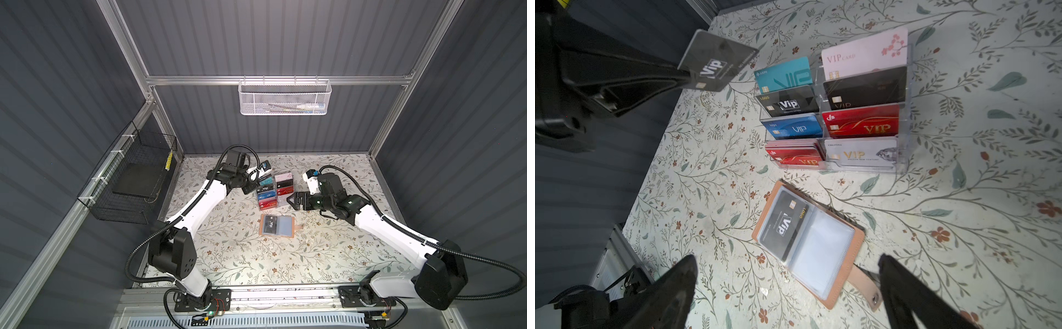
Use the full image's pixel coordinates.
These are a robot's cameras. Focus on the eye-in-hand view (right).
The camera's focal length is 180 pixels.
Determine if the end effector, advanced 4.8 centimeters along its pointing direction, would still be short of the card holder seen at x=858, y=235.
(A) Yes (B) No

A

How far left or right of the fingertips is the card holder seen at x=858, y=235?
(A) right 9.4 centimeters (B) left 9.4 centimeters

A

